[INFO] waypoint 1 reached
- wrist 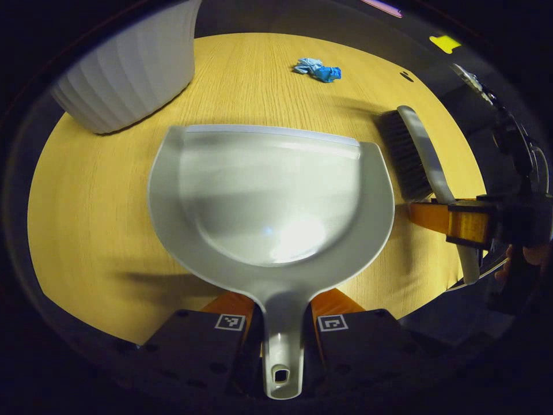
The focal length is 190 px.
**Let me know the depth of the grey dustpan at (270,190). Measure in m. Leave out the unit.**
0.165

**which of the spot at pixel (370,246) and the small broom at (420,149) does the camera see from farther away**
small broom at (420,149)

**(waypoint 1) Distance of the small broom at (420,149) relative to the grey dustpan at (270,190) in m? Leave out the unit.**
0.197

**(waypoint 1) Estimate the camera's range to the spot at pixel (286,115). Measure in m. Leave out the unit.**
0.202

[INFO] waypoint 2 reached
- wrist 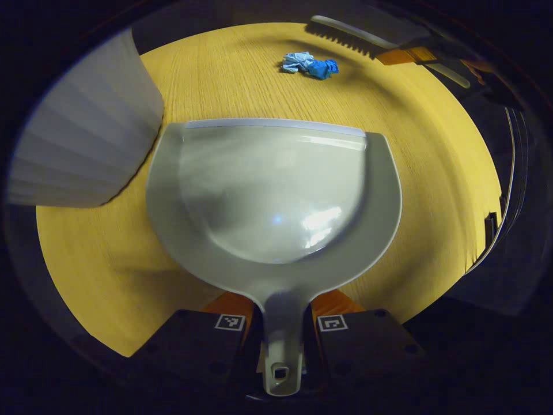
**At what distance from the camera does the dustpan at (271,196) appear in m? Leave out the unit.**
0.160

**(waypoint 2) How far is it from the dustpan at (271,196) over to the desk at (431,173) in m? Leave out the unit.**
0.234

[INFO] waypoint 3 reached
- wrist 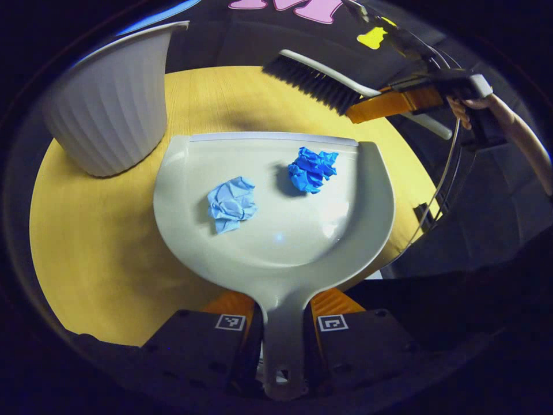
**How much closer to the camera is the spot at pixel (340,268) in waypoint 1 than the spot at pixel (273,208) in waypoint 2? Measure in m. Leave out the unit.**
0.032

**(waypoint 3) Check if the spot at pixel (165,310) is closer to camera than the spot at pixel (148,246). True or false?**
true

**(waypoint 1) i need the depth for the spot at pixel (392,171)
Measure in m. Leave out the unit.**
0.209

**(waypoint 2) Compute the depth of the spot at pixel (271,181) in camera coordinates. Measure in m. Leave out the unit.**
0.162

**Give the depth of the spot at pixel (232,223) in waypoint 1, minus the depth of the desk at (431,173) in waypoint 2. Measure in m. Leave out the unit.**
-0.036

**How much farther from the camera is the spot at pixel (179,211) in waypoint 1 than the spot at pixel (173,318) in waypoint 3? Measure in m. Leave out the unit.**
0.076

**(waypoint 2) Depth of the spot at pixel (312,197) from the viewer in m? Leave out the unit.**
0.162

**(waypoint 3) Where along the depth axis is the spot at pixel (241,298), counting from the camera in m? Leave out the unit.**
0.105

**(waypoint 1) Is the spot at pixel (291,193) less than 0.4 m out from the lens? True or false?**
true

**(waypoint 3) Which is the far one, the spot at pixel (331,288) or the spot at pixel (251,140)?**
spot at pixel (251,140)

